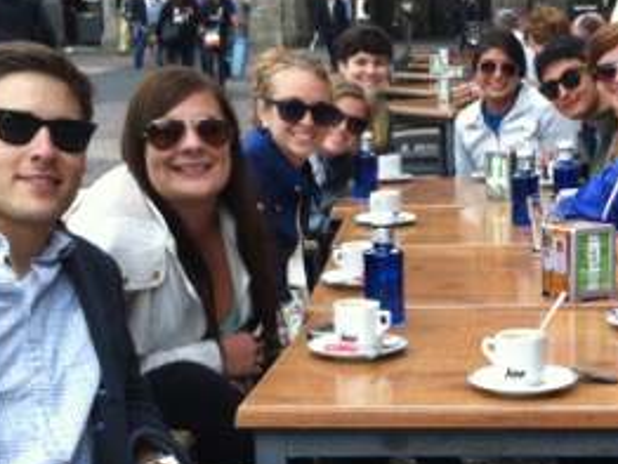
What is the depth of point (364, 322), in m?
2.922
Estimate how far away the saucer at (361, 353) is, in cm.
292.0
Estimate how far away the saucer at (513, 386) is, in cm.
262.9
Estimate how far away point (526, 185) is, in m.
4.914
